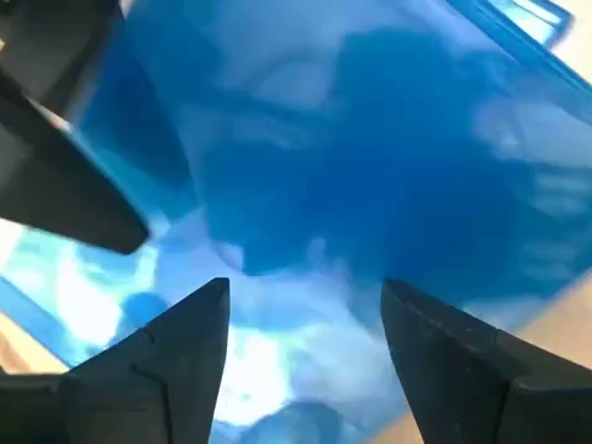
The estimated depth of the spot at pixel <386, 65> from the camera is 13.2 cm.
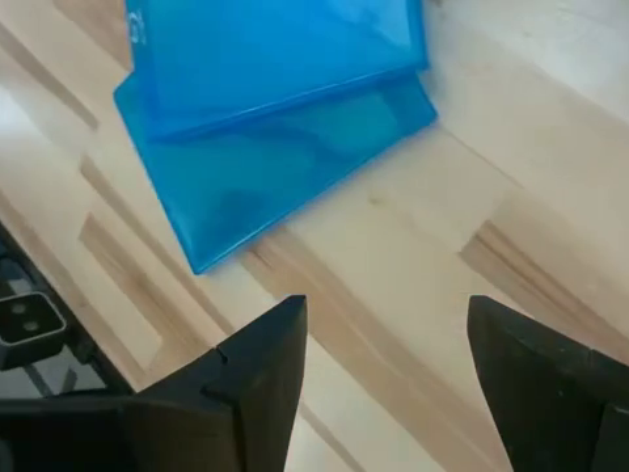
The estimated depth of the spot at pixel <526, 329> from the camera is 8.0 cm.
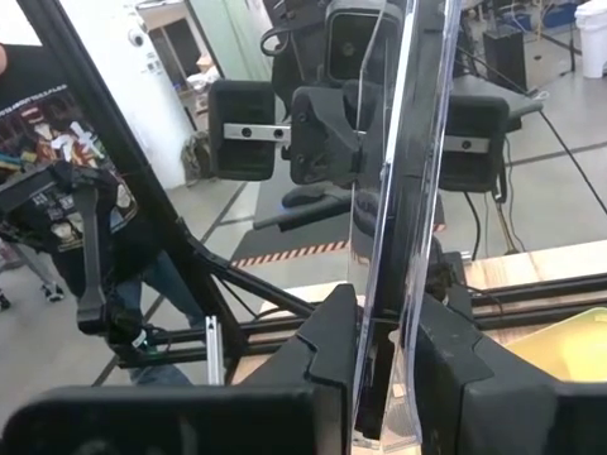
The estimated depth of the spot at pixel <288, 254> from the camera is 265.2 cm.
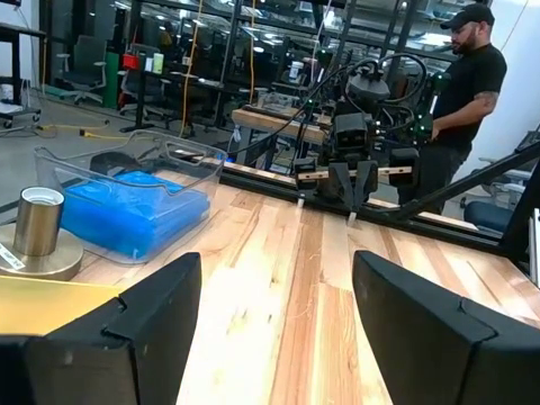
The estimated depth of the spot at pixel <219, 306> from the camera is 38.7 cm.
